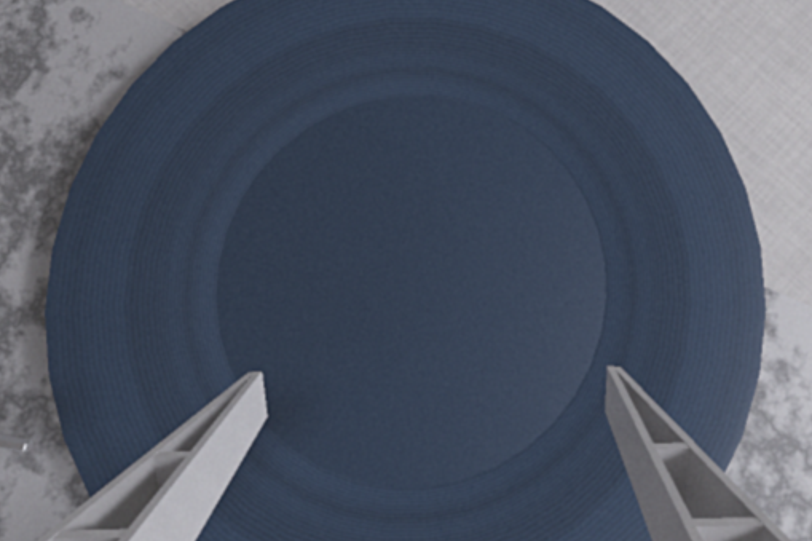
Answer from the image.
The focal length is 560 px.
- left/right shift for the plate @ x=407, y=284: Left 0.017 m
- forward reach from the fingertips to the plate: 0.087 m
